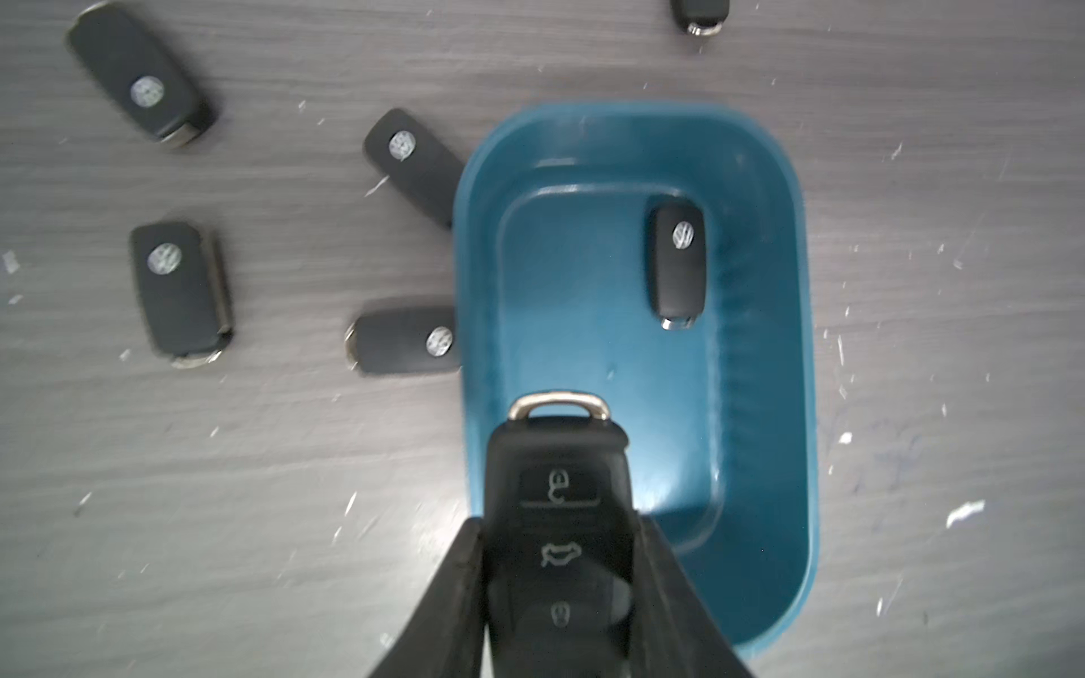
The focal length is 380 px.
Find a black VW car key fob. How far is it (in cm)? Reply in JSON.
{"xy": [424, 168], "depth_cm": 20.6}
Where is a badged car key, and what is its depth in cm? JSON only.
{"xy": [676, 222], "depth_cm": 21.4}
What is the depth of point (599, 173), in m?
0.22
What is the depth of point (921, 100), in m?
0.27
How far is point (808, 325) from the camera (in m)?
0.18
